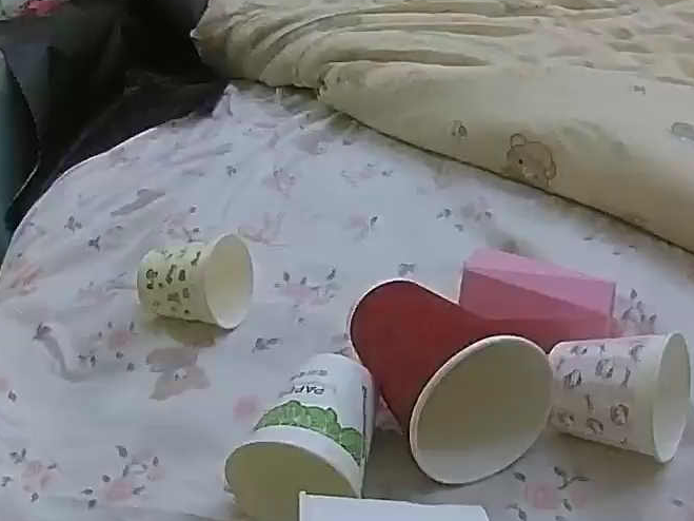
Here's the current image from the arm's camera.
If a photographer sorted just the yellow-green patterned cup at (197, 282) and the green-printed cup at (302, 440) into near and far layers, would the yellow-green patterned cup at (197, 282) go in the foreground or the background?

The background

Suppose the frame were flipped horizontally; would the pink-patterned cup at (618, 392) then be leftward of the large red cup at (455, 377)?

Yes

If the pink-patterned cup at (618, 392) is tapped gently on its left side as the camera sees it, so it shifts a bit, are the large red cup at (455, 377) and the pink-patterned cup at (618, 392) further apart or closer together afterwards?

Further apart

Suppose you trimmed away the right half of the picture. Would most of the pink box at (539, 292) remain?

No

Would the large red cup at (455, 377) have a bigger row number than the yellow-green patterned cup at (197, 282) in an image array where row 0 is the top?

Yes

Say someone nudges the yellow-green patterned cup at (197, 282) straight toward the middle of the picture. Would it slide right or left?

Right

